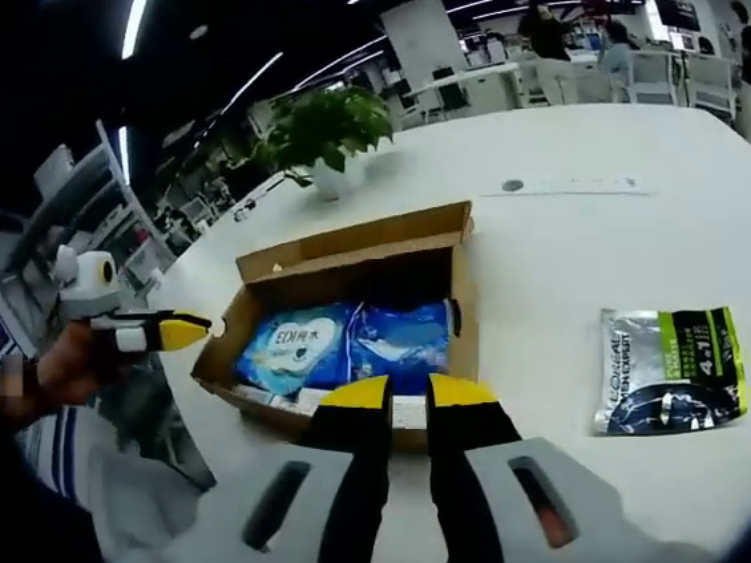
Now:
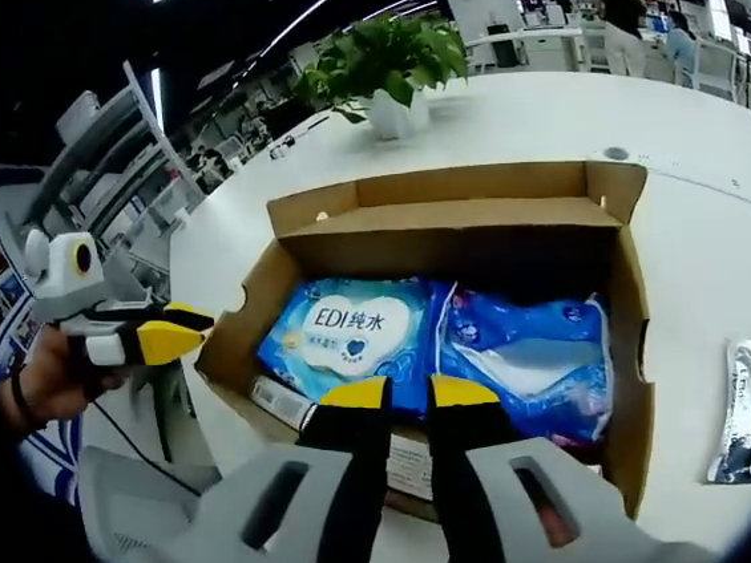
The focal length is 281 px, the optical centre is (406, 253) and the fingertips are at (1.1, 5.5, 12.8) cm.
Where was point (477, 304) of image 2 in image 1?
[376, 314]
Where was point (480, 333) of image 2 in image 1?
[378, 332]
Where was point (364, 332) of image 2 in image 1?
[307, 342]
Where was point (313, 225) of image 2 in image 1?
[270, 273]
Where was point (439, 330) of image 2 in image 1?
[349, 331]
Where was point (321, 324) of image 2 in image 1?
[279, 343]
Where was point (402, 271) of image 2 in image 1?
[331, 298]
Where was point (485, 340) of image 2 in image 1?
[381, 335]
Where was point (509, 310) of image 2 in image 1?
[397, 314]
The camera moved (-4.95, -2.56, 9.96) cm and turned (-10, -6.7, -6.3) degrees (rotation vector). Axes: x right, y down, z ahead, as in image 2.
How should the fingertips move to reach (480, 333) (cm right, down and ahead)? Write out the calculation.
In image 1: (378, 332)
Lens distortion: too large to triangulate
Estimated depth: about 16.3 cm
Right of the camera: about 4.5 cm
Down from the camera: about 4.9 cm
Offset = (right, down, depth) - fingertips = (4.5, 4.9, 16.3) - (1.1, 5.5, 12.8) = (3.4, -0.6, 3.5) cm
Would the fingertips close on that exact spot? no
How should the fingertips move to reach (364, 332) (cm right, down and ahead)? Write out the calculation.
In image 1: (307, 342)
Lens distortion: too large to triangulate
Estimated depth: about 20.7 cm
Right of the camera: about -3.2 cm
Down from the camera: about 6.0 cm
Offset = (right, down, depth) - fingertips = (-3.2, 6.0, 20.7) - (1.1, 5.5, 12.8) = (-4.3, 0.5, 7.9) cm
Would the fingertips close on that exact spot? no
